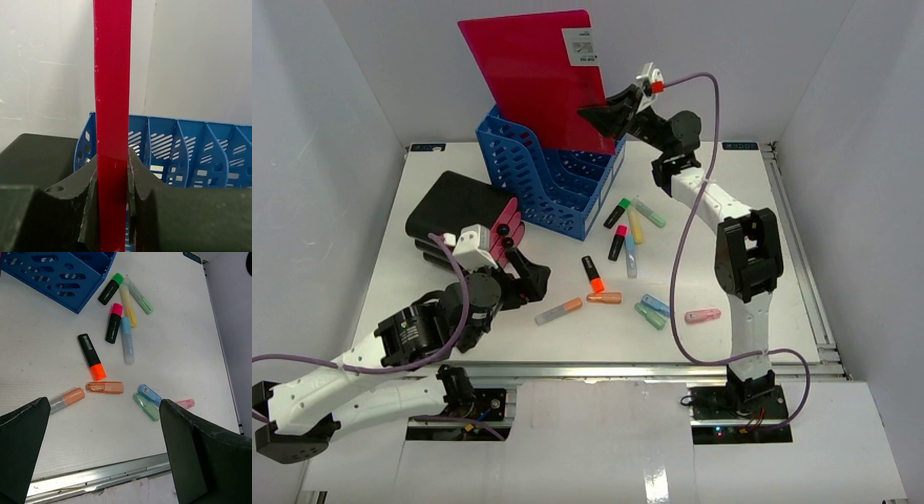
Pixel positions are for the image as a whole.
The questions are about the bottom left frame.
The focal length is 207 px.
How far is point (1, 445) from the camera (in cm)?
8.8
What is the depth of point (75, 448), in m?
0.391
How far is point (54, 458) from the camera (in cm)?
36.7
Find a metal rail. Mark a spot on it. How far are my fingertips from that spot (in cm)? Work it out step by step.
Where the fingertips would meet: pixel (103, 403), depth ≈ 14.9 cm
Metal rail: pixel (99, 475), depth ≈ 40.5 cm
Forward = object depth - fingertip depth = 40.5 - 14.9 = 25.6 cm
Right of the fingertips ≈ -1.8 cm
Down from the fingertips ≈ 17.2 cm
Distance = √(forward² + right² + down²) = √(25.6² + (-1.8)² + 17.2²) = 30.9 cm
